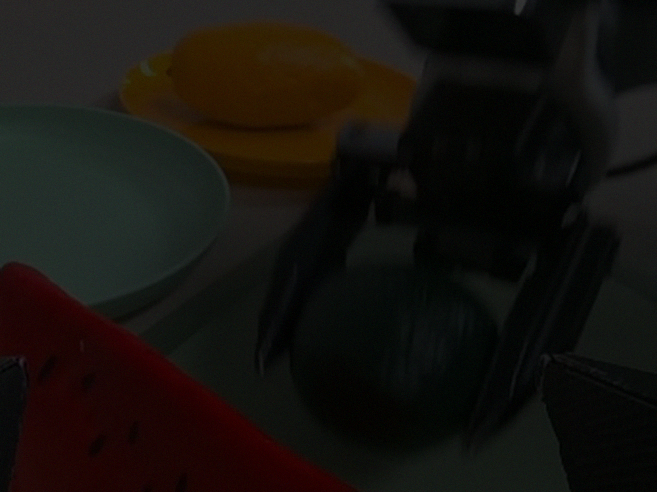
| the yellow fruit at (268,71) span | 11.2 cm |
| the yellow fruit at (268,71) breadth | 5.9 cm |
